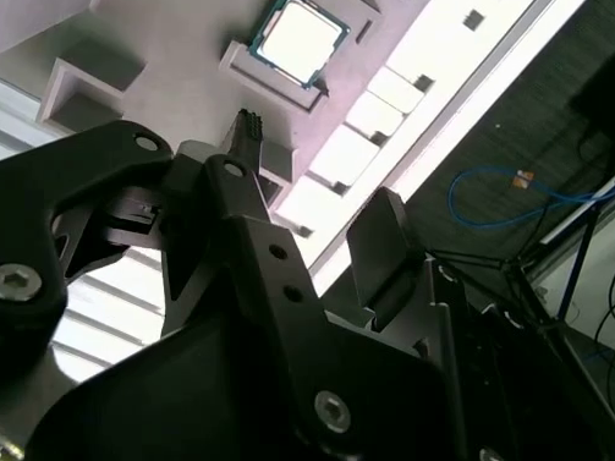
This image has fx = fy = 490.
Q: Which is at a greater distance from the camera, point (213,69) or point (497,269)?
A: Point (497,269) is the more distant one.
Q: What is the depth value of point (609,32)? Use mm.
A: 1083 mm, roughly.
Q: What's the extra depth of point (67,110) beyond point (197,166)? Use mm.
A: It's 121 mm farther away.
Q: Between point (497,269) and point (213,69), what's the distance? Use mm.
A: I'd say 1240 mm.
